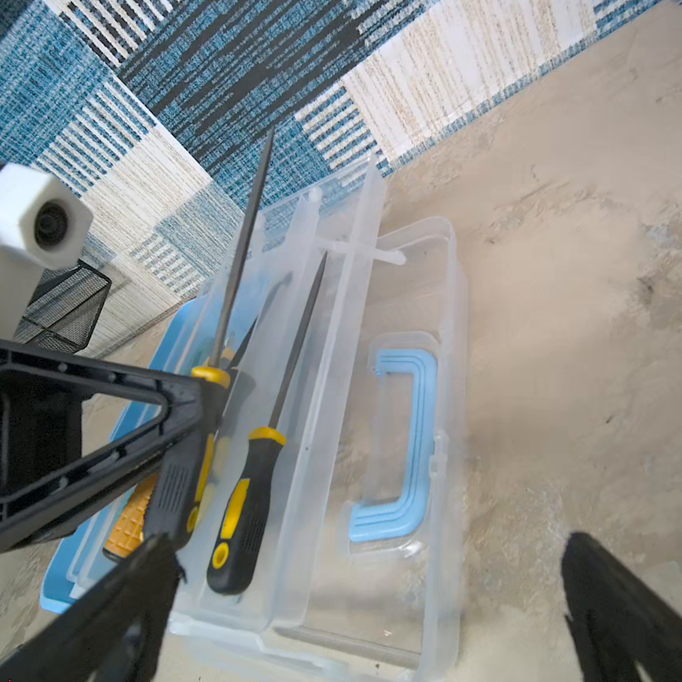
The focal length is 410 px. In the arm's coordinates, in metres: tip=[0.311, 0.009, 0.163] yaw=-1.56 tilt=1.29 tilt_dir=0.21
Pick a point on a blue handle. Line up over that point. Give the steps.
Blue handle: pixel (421, 446)
Where the gripper would land: (546, 649)
Gap right in the picture ~ -0.049 m
Gap up in the picture ~ 0.106 m
Picture right, in the arm's axes = (cos(yaw), sin(yaw)) = (cos(-1.56), sin(-1.56)) = (0.011, -1.000)
Picture up, in the arm's axes = (-sin(yaw), cos(yaw)) = (1.000, 0.011)
Move = gap right * picture right + gap up * picture up = -0.049 * (0.011, -1.000) + 0.106 * (1.000, 0.011) = (0.105, 0.050) m
Target = tip + move = (0.311, 0.009) + (0.105, 0.050) = (0.416, 0.059) m
Length of the move = sqrt(0.105**2 + 0.050**2) = 0.116 m
Already lined up (within 0.02 m)? 0.116 >= 0.02, so no
